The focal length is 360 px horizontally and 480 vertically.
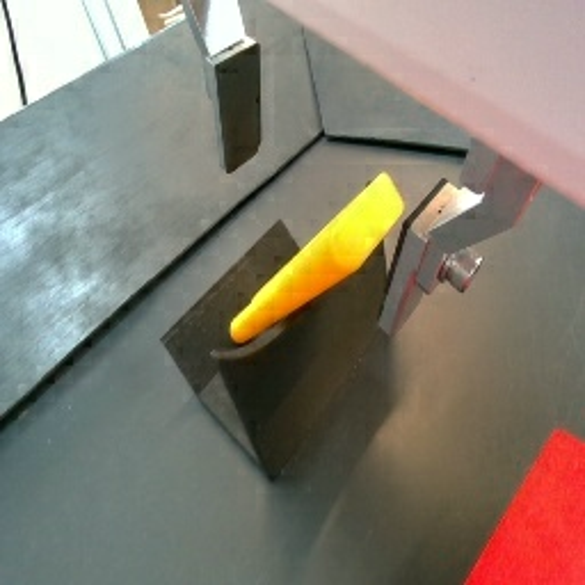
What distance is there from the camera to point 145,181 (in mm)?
387

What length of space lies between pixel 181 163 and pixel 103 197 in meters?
0.09

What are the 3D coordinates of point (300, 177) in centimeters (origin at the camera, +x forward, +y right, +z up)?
(42.5, 1.7, 10.5)

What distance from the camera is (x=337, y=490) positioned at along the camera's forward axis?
0.606ft

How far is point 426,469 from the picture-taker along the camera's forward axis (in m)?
0.18

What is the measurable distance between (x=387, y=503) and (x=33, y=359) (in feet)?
1.02

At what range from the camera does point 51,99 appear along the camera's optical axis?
38.2 centimetres

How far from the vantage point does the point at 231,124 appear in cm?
16.0

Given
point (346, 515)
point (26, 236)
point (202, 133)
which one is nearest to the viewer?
point (346, 515)

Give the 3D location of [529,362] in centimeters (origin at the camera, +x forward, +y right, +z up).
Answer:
(19.4, 13.3, -2.8)

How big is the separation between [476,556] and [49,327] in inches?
13.81

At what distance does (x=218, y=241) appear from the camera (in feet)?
1.28

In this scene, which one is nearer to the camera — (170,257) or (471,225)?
(471,225)

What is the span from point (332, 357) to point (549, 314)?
129 mm

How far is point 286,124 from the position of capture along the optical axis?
1.525 feet

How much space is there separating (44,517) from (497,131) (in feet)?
0.95

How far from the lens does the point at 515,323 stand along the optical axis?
211 millimetres

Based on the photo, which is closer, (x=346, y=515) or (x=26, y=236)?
(x=346, y=515)

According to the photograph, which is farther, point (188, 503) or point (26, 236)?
point (26, 236)

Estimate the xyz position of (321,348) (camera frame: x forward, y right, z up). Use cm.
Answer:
(20.2, 2.0, -2.3)

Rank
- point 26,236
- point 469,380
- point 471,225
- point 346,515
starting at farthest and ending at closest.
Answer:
point 26,236 → point 469,380 → point 346,515 → point 471,225

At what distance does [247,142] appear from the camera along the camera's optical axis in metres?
0.17

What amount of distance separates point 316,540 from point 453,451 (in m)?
0.08
